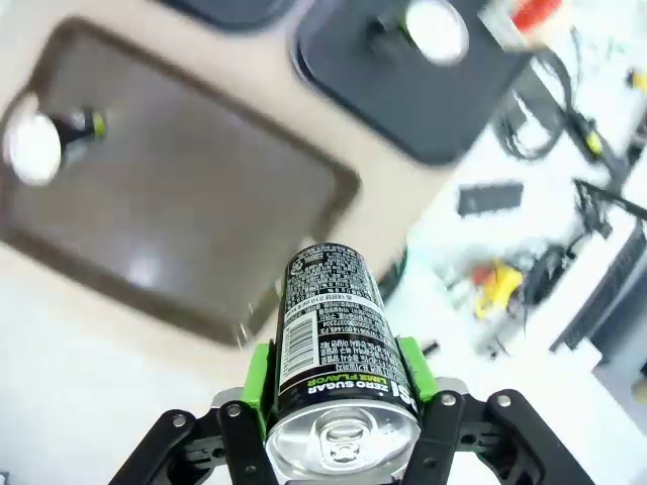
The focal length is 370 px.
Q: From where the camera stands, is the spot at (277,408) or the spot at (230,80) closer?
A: the spot at (277,408)
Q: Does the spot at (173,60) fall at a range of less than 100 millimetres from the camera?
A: nope
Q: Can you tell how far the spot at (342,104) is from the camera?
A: approximately 378 millimetres
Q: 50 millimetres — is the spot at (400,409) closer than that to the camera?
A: nope
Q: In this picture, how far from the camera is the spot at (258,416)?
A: approximately 104 millimetres
